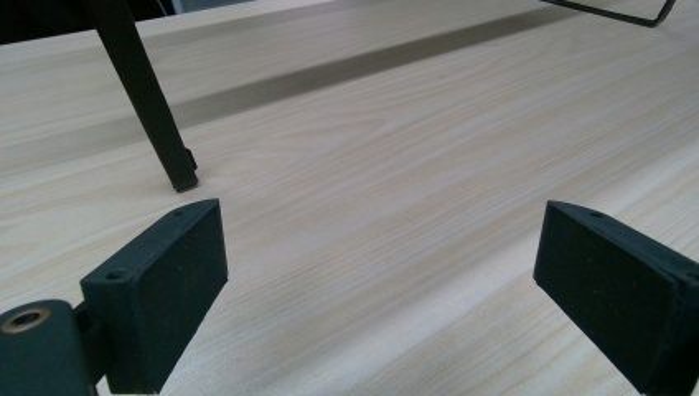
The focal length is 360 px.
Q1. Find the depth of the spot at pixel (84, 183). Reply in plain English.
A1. The spot at pixel (84, 183) sits 0.222 m from the camera.

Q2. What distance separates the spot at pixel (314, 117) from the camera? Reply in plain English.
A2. The photo places the spot at pixel (314, 117) at a depth of 0.281 m.

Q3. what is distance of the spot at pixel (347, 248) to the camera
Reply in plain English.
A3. In this image, the depth of the spot at pixel (347, 248) is roughly 0.179 m.

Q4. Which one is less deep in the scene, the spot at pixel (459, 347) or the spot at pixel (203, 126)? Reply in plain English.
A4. Depth-wise, of the spot at pixel (459, 347) and the spot at pixel (203, 126), the nearer is the spot at pixel (459, 347).

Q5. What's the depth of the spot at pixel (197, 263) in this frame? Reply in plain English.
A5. The depth of the spot at pixel (197, 263) is 0.085 m.

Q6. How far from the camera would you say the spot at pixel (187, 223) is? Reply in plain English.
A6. The range from the camera to the spot at pixel (187, 223) is 0.084 m.

